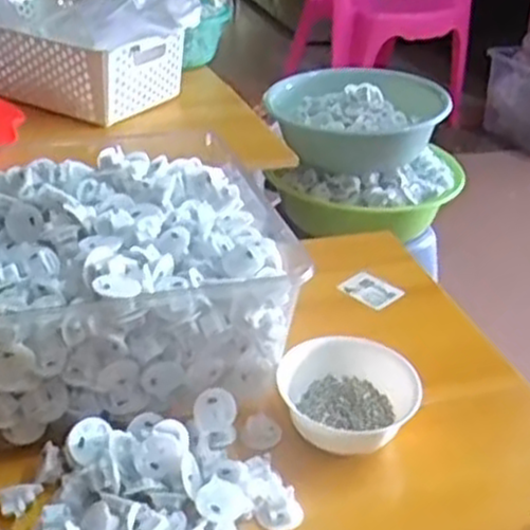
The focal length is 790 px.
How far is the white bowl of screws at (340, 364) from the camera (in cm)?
67.1
